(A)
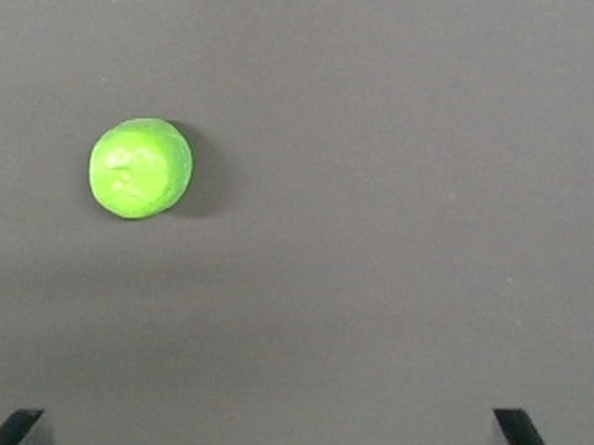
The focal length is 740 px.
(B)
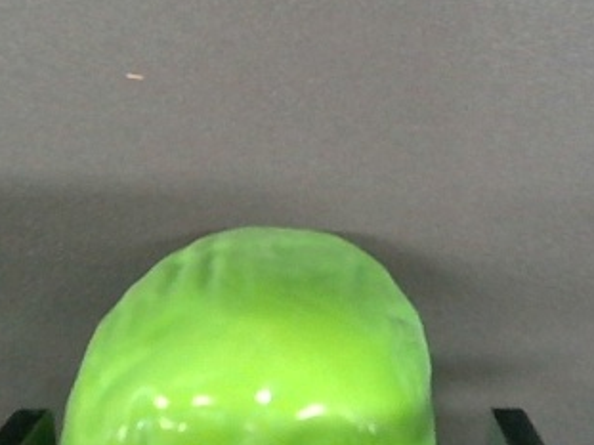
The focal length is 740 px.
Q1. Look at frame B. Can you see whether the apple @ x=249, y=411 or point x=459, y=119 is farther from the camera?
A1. Point x=459, y=119, it's more distant.

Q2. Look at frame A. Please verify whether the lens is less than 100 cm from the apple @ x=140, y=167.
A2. yes

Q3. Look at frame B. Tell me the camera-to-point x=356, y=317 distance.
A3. That's 12.8 cm.

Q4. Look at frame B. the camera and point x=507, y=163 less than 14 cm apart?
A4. no

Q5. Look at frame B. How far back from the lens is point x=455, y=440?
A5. 18.7 cm.

